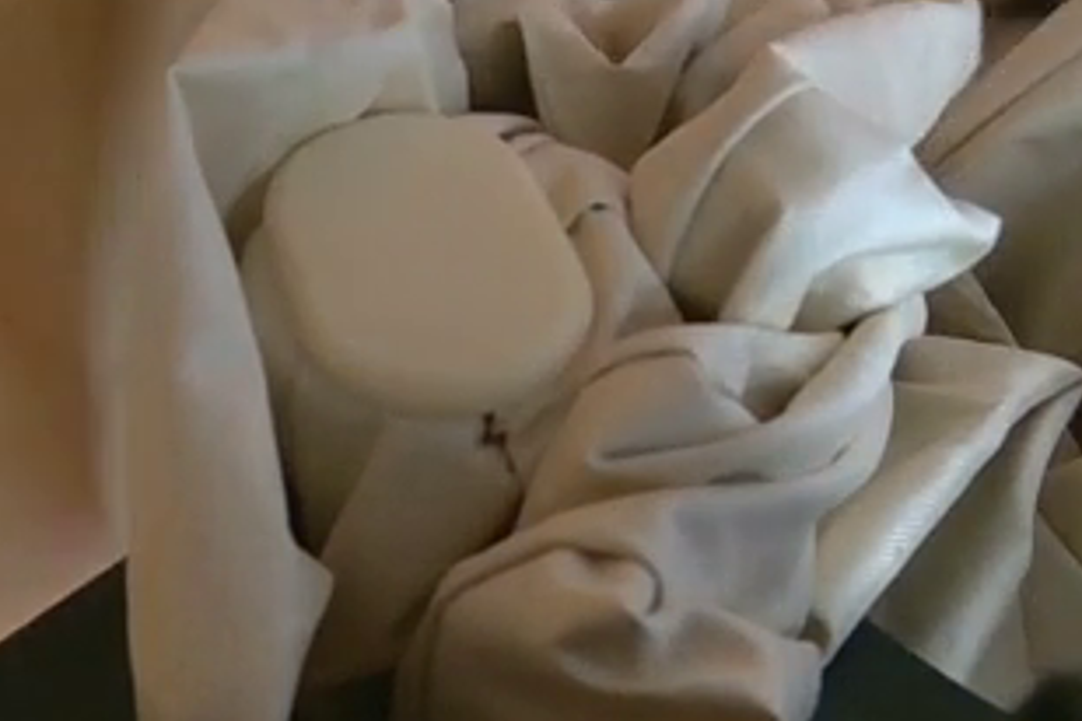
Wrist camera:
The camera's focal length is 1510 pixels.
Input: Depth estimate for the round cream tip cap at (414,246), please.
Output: Estimated at 9.0 cm.
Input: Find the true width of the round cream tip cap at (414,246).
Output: Looks like 1.7 cm.
